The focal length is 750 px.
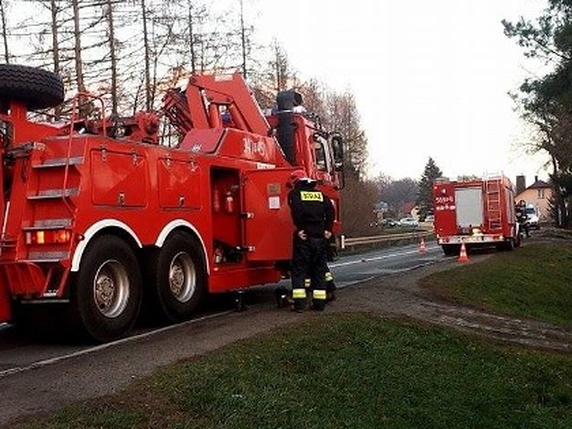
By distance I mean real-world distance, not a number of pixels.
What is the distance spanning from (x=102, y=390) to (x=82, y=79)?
62.6ft

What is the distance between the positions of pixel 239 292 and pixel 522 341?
3964 millimetres

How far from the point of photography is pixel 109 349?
24.8 ft

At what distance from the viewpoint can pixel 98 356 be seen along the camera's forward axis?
282 inches

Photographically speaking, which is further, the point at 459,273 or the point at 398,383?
the point at 459,273

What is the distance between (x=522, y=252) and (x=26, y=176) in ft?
67.7

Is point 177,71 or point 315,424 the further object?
point 177,71

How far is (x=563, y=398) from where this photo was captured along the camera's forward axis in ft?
25.8

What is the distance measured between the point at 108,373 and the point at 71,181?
2.20 metres

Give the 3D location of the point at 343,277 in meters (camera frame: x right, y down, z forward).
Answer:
(1.39, 1.51, 18.05)

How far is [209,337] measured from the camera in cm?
810

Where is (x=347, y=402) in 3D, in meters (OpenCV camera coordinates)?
(0.53, 1.62, 6.49)

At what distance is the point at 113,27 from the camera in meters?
24.1

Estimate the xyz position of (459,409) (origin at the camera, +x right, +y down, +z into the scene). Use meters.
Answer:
(1.64, 1.84, 7.12)

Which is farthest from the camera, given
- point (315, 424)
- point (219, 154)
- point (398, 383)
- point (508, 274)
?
point (508, 274)

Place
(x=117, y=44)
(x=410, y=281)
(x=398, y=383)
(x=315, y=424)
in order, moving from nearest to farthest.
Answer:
(x=315, y=424), (x=398, y=383), (x=410, y=281), (x=117, y=44)

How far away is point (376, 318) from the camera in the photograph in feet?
30.9

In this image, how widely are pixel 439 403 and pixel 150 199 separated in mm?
3916

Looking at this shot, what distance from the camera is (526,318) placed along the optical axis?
12568 mm

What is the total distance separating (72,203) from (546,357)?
566cm

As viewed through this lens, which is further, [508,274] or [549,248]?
[549,248]

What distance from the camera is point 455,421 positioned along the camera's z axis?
6870 millimetres

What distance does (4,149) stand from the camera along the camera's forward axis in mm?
7805
